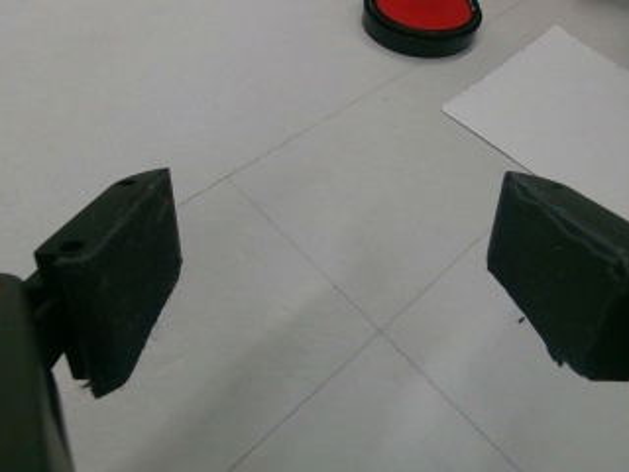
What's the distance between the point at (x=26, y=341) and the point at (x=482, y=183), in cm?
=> 18.1 centimeters
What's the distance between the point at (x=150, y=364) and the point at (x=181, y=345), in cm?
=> 1.1 centimeters
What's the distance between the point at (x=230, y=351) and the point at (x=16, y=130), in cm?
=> 14.8 centimeters
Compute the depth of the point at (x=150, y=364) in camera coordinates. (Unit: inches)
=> 5.5 inches
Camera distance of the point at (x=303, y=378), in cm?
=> 14.0 centimeters
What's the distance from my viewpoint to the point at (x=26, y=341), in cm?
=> 5.8 centimeters
